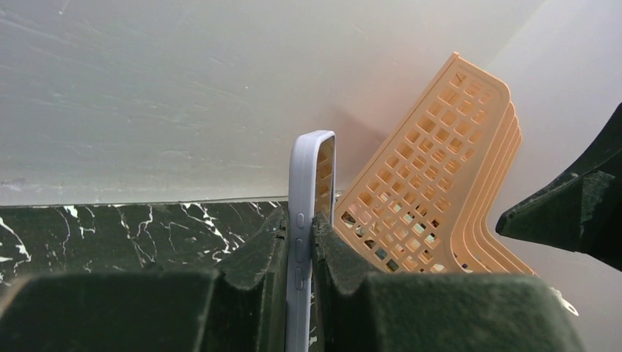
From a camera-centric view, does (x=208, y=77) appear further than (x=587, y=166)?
Yes

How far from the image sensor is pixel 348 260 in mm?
86

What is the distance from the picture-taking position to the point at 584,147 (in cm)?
56.0

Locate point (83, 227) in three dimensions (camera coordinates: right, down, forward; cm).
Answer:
(-16.5, 3.6, 23.3)

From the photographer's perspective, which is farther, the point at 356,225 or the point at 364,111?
the point at 364,111

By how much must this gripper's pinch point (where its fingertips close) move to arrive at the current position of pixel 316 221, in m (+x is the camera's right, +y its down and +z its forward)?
(0.007, -0.001, -0.024)

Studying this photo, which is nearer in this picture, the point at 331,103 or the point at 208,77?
the point at 208,77

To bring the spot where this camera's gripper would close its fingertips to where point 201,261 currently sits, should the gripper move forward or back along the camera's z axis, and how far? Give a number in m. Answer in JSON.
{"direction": "forward", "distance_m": 0.122}

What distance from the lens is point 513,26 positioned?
61.8 cm

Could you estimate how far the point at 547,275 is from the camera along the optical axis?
22.91 inches

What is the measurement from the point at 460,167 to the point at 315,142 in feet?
0.936

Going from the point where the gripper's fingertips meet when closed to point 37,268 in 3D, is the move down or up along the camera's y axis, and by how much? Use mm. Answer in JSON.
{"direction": "down", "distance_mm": 37}

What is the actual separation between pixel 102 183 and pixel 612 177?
0.366 meters

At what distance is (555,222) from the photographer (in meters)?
0.190

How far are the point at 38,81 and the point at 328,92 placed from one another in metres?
0.286

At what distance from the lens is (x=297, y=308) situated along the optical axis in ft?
0.480

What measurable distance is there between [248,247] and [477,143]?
0.340 metres

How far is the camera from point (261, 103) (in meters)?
0.336

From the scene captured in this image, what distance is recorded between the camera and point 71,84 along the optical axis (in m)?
0.211

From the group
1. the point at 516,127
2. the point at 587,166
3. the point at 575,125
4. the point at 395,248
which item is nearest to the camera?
the point at 587,166

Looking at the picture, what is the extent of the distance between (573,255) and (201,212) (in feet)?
2.110

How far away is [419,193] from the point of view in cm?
39.4

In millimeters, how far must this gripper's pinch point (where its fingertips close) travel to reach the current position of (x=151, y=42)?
178

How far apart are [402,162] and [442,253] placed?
0.396 ft

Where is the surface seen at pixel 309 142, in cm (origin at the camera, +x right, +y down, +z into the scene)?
(0.2, -1.6, 14.1)

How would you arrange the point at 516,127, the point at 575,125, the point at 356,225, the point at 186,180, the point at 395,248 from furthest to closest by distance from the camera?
the point at 575,125 → the point at 516,127 → the point at 356,225 → the point at 395,248 → the point at 186,180

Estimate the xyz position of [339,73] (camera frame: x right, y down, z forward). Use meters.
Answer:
(0.043, -0.130, 0.390)
